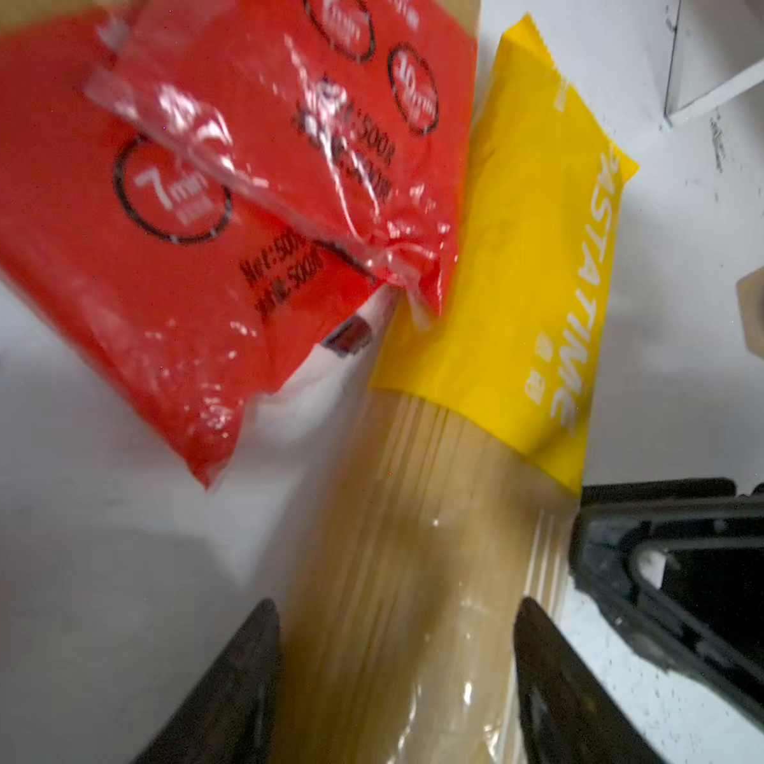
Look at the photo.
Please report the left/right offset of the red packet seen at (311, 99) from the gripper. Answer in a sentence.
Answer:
Measured left/right from the fingertips, the red packet seen at (311, 99) sits 1.7 centimeters left.
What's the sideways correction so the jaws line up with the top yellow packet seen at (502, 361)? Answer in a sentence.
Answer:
For the fingers to line up with the top yellow packet seen at (502, 361), the hand should shift 3.3 centimeters right.
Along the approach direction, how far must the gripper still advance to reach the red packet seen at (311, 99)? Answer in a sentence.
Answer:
Only counting the approach direction, the red packet seen at (311, 99) is forward of the fingertip plane by 4.8 centimeters.
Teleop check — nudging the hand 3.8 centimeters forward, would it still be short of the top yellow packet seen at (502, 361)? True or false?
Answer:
true
